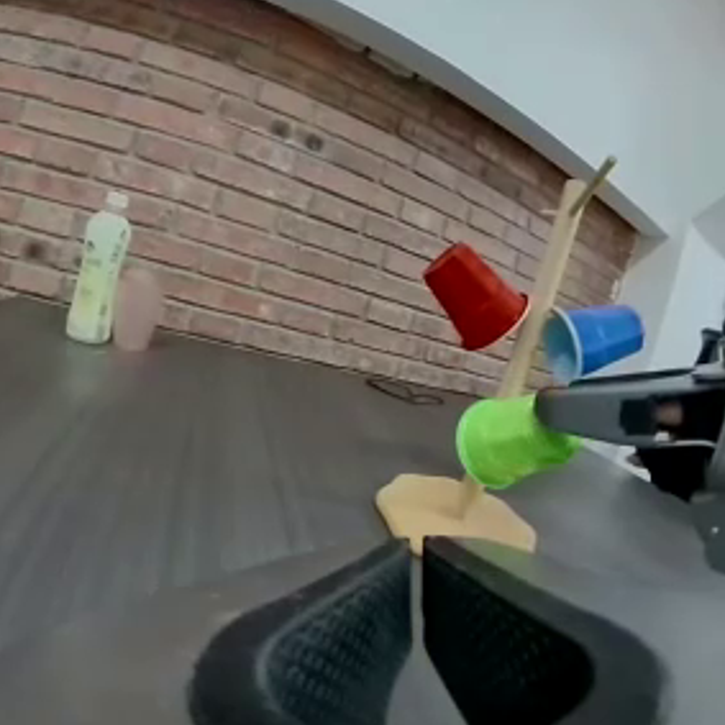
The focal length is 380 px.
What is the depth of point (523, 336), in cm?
32.9
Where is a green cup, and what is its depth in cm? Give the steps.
Location: (503, 444)
Opposite edges: (498, 401), (529, 474)
Size in pixels = sqrt((529 - 498)^2 + (474 - 401)^2) = 79 px
Real size ≈ 5.4 cm
Depth = focal length * real size / size in pixels = 380 * 5.4 / 79 = 26.0 cm
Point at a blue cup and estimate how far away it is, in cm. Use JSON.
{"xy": [585, 342], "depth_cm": 30.2}
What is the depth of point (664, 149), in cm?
100.0
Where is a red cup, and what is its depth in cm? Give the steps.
Location: (464, 283)
Opposite edges: (434, 261), (505, 332)
Size in pixels = sqrt((505 - 434)^2 + (332 - 261)^2) = 100 px
Real size ≈ 8.2 cm
Depth = focal length * real size / size in pixels = 380 * 8.2 / 100 = 31.2 cm
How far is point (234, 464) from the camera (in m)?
0.336
